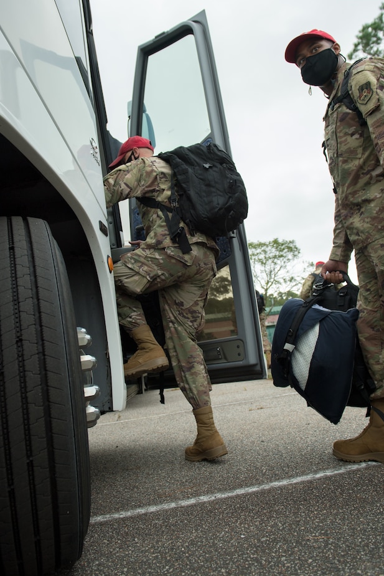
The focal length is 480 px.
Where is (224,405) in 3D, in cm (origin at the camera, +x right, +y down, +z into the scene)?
(34, 120, 500)

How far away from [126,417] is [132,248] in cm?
269

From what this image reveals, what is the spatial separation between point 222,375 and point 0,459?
73.2 inches

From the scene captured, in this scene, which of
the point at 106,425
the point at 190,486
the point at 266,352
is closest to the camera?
the point at 190,486

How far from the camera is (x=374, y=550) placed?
3.93ft

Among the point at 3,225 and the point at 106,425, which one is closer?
the point at 3,225

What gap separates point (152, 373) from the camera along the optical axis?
2871mm

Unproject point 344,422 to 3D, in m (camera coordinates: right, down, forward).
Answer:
(0.93, 0.82, 2.98)

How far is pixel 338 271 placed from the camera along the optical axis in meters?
2.39

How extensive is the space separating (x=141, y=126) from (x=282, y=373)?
8.35ft

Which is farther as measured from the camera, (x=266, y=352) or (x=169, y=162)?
(x=266, y=352)

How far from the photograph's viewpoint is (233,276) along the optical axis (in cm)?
284

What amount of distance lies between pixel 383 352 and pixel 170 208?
124cm

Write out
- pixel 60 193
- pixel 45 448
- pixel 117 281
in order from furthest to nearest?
pixel 117 281 > pixel 60 193 > pixel 45 448

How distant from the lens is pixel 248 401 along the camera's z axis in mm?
5025

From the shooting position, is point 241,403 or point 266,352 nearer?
point 241,403

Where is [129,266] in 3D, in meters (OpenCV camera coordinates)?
(-0.31, -0.11, 2.40)

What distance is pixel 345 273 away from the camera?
2.41m

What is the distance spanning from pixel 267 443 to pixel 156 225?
1.31m

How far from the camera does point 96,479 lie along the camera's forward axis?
2.36 metres

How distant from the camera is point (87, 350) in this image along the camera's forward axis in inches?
82.0

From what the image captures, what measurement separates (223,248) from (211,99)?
36.7 inches

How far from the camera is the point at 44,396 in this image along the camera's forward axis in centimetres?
107
